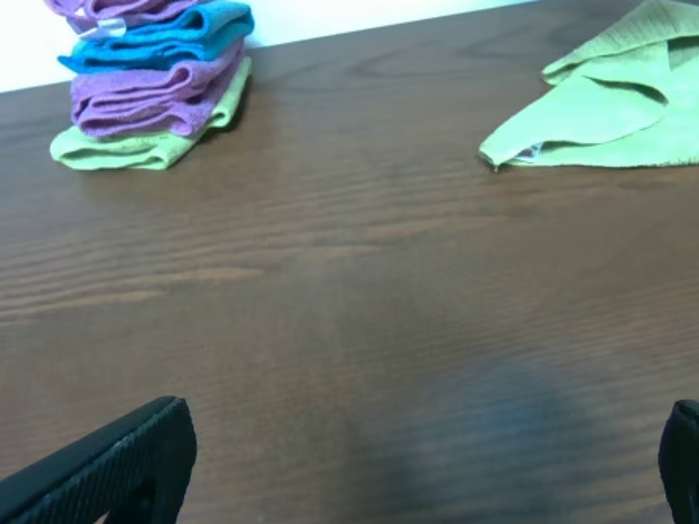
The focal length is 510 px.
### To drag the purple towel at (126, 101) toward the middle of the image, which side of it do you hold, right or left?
right

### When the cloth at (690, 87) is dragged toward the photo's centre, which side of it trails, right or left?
right

